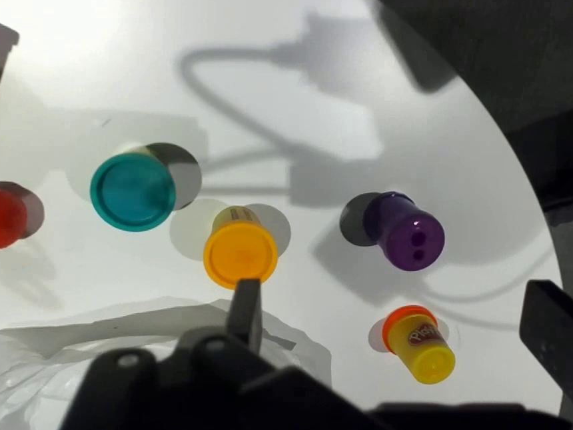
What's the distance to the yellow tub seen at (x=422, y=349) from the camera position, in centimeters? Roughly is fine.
Looks like 40 centimeters.
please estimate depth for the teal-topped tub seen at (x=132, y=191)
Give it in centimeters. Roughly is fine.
It's roughly 31 centimeters from the lens.
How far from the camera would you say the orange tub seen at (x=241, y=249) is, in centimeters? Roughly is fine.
34 centimeters or so.
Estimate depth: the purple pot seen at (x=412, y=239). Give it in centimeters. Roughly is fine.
36 centimeters or so.
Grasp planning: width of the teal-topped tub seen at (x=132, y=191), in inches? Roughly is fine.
About 2 inches across.
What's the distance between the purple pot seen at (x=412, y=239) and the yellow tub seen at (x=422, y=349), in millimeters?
I get 101 millimeters.
